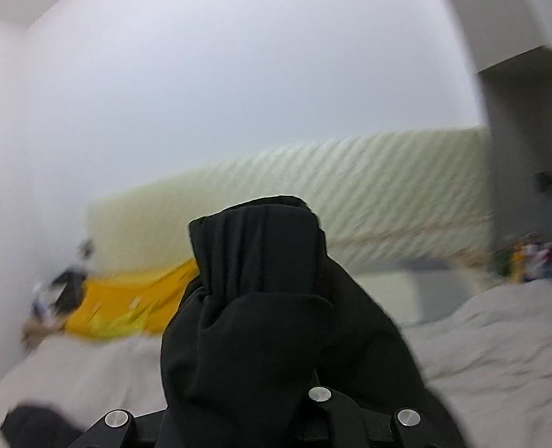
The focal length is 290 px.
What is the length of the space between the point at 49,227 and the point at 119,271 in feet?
2.294

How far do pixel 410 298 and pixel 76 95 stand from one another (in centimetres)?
172.4

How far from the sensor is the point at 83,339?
0.841m

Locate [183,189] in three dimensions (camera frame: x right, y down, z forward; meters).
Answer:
(-0.354, -0.139, 1.083)

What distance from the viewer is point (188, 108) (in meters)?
1.098

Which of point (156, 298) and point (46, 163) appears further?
point (46, 163)

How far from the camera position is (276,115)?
1.052 m

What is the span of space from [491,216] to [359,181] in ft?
1.856

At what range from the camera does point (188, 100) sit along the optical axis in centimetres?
109.2

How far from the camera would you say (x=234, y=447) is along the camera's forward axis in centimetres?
5.8

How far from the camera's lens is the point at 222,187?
41.73 inches

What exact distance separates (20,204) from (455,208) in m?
2.125

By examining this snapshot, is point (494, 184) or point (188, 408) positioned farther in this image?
point (494, 184)

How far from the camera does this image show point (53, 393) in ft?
1.710

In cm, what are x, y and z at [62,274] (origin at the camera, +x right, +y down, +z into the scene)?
(-123.5, 25.4, 133.0)

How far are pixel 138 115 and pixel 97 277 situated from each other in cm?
77.8

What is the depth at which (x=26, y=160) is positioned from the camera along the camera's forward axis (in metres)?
1.232

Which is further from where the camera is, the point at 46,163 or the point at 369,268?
the point at 46,163

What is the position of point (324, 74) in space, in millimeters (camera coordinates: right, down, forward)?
(190, -578, 998)

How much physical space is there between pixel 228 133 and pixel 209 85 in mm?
228

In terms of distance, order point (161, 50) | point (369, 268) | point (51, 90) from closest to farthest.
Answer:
point (369, 268), point (161, 50), point (51, 90)

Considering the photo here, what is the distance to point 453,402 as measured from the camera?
1.246ft

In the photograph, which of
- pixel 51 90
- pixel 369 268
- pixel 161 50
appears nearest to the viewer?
pixel 369 268
